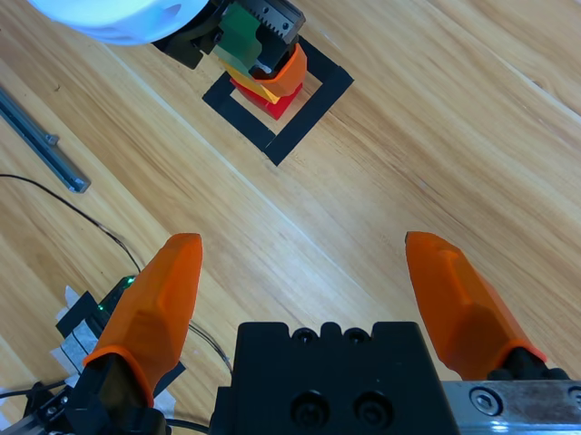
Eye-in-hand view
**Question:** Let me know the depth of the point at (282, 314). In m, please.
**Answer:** 0.326 meters.

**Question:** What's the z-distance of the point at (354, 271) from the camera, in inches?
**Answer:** 12.3 inches.

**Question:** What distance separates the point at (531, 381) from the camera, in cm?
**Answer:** That's 7.5 centimeters.

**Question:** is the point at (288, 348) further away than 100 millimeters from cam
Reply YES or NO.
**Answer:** NO

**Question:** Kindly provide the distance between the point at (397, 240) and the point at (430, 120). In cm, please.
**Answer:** 10.6 centimeters

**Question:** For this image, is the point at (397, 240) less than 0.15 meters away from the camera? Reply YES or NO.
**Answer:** NO

